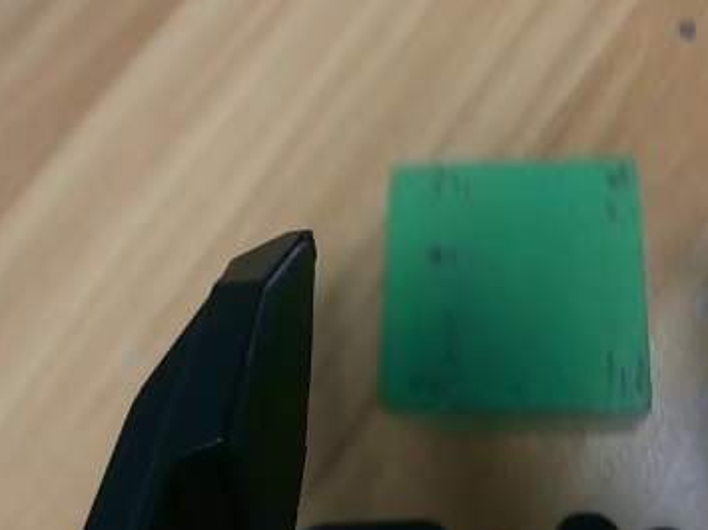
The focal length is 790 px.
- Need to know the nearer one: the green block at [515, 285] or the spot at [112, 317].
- Closer: the green block at [515, 285]
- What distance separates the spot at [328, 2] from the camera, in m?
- Depth: 0.194 m.
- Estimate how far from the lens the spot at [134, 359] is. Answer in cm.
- It's roughly 17.6 cm from the lens.
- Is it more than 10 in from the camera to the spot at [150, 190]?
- No.
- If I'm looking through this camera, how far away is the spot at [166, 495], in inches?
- Approximately 3.0 in.
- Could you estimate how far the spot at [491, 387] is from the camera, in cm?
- The spot at [491, 387] sits about 11.8 cm away.
